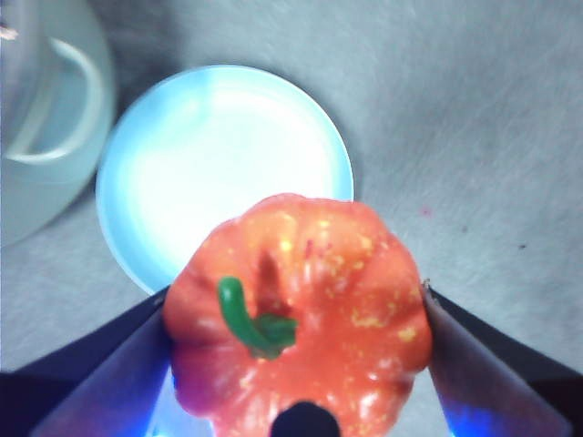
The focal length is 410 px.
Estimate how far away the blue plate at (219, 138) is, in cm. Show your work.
Real span ≈ 19.4 cm
Edges: (98, 214), (321, 109)
Span in pixels = √((321 − 98)² + (214 − 109)²) = 246 px
Distance = focal length × real span / span in pixels = 410 × 19.4 / 246 = 32.3 cm
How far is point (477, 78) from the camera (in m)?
0.362
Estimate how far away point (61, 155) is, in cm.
22.6
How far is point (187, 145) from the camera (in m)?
0.347
